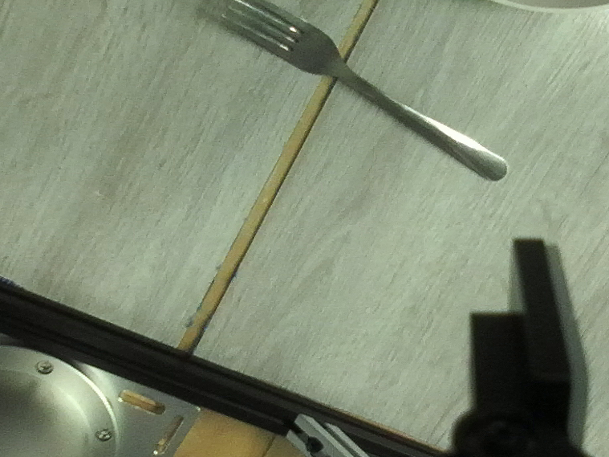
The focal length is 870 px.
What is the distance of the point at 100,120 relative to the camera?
0.486 metres

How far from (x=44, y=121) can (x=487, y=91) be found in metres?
0.238

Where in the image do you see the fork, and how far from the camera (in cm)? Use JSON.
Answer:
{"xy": [360, 82], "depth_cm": 48.0}

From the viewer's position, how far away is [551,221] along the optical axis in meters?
0.516

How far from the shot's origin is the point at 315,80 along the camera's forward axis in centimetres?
48.1

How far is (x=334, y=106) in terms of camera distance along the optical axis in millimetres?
487

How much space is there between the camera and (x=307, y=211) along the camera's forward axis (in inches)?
19.99

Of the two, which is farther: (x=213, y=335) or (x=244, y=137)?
(x=213, y=335)

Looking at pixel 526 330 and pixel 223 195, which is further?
pixel 223 195

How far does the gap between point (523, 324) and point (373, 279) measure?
0.408 metres

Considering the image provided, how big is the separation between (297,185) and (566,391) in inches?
15.83

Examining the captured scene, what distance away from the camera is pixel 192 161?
495 mm

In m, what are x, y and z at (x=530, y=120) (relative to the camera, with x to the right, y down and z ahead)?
(0.131, -0.063, 0.493)

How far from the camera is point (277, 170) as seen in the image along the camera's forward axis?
49.9 cm

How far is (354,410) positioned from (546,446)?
46.9 cm

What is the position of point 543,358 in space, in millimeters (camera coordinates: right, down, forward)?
(31, 17, 109)

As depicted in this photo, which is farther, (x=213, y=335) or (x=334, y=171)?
(x=213, y=335)

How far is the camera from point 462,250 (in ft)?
1.706
